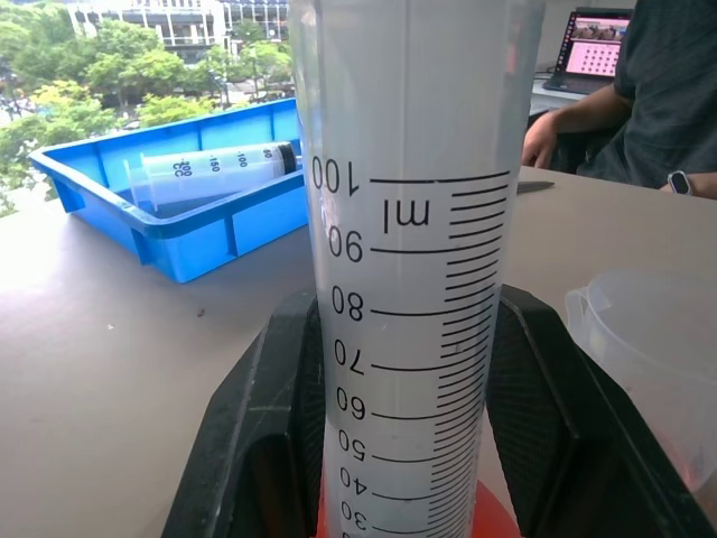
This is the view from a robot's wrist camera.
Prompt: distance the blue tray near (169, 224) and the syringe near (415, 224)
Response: approximately 259 millimeters

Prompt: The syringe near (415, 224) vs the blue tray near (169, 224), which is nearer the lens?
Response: the syringe

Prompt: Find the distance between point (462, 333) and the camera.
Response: approximately 73 millimeters

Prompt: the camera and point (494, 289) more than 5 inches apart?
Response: no

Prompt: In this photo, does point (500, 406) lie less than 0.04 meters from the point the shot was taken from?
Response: no

